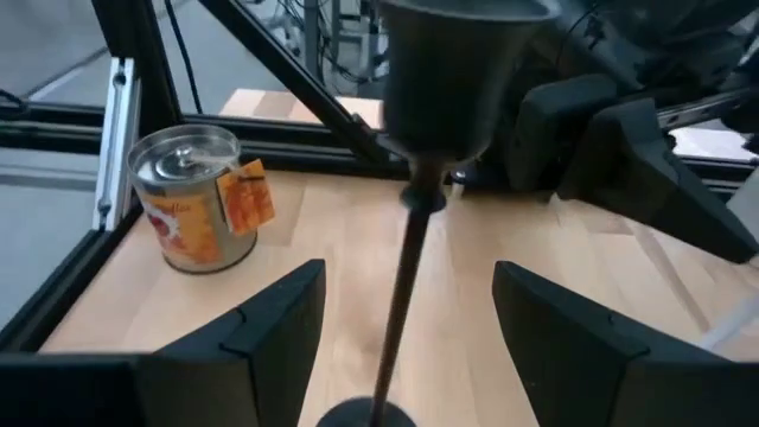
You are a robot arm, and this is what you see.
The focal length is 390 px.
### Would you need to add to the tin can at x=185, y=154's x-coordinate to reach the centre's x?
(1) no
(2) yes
(2)

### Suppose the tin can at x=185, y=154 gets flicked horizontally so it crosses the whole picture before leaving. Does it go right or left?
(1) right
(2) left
(1)

